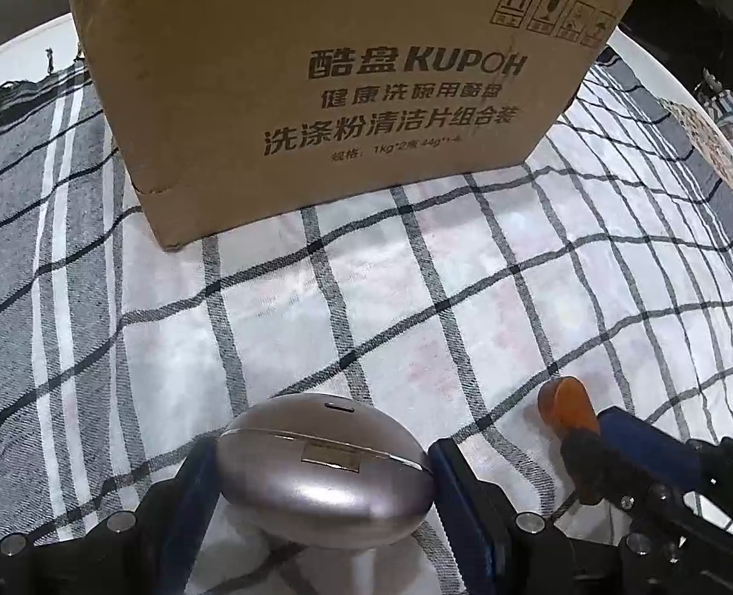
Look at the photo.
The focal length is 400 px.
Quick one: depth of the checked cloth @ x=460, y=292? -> roughly 7.7 in
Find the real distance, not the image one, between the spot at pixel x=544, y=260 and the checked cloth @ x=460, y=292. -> roughly 2.6 in
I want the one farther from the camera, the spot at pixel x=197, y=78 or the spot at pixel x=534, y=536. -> the spot at pixel x=197, y=78
